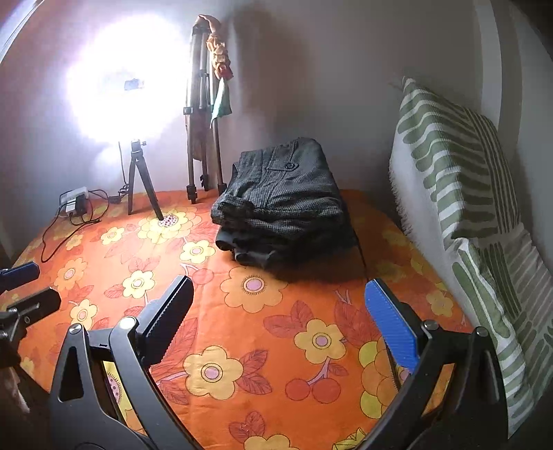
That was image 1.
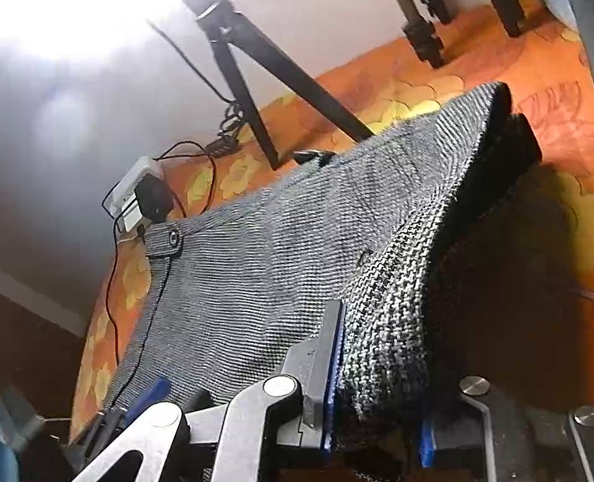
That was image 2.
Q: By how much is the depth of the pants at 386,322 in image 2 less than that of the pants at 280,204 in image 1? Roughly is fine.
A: 256 mm.
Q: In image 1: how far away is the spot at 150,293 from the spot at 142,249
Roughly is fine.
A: About 129 mm.
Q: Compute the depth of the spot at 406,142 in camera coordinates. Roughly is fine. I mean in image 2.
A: About 216 mm.
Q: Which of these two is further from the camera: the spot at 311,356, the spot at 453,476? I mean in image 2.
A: The spot at 453,476.
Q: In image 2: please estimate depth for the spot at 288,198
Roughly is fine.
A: About 284 mm.
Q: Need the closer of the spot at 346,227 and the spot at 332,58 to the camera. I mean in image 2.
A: The spot at 346,227.
